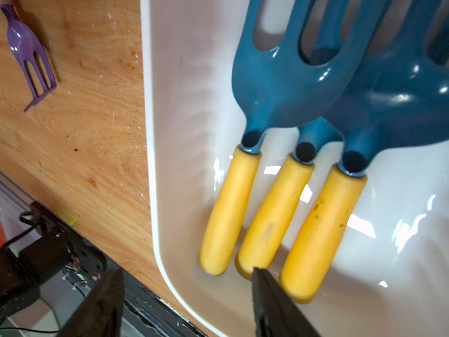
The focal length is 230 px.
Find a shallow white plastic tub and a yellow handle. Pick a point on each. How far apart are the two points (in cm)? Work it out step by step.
Shallow white plastic tub: pixel (422, 295), depth ≈ 14.5 cm
Yellow handle: pixel (225, 221), depth ≈ 17.5 cm
Offset in the image plane ≈ 12.5 cm
Depth offset = 17.5 − 14.5 = 3.0 cm
Total distance = √(offset in the image plane² + depth offset²) = √(12.5² + 3.0²) = 12.9 cm
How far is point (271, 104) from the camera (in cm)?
13.3
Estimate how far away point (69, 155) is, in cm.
31.9
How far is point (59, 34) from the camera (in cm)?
25.1
